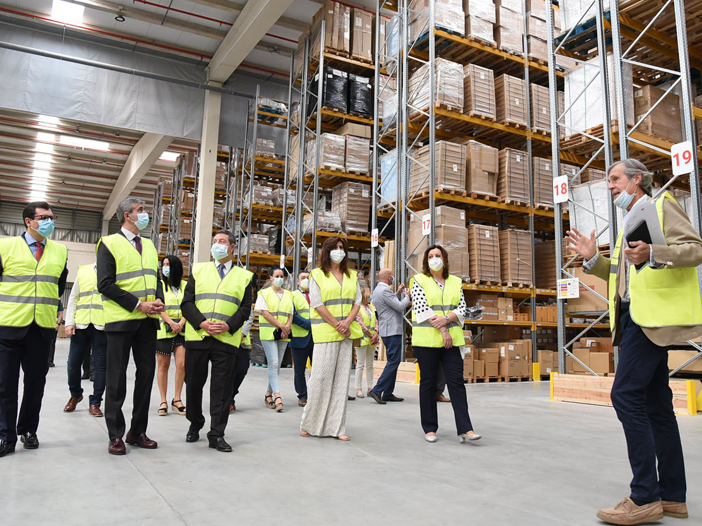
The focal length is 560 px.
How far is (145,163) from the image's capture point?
22637 mm

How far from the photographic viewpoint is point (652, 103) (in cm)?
818

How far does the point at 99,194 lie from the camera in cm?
3307

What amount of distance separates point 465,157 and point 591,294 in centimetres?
347

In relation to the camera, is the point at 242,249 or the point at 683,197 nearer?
the point at 683,197

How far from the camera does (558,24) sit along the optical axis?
10.3m

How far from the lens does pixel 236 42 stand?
1595 centimetres

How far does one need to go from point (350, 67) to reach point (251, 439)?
11.3 m

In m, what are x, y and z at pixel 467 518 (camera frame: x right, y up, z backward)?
(0.57, -1.26, -2.72)

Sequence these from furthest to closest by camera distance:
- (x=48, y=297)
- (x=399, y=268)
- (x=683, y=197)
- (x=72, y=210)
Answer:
(x=72, y=210) → (x=399, y=268) → (x=683, y=197) → (x=48, y=297)

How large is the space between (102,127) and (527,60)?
17040 millimetres

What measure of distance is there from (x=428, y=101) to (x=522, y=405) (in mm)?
6094

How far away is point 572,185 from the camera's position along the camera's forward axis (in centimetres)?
937

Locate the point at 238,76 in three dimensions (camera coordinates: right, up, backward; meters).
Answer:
(-3.87, 6.42, -19.34)

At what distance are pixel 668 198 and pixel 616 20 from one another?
19.8 ft

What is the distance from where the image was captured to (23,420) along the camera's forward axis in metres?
4.22

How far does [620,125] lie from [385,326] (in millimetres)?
4260

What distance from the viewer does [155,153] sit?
21286mm

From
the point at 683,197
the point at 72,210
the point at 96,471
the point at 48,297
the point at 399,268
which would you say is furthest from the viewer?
the point at 72,210

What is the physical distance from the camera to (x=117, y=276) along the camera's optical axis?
4221 mm

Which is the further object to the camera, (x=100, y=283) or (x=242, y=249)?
(x=242, y=249)

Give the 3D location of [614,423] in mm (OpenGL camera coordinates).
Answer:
(2817, -1716, -5900)
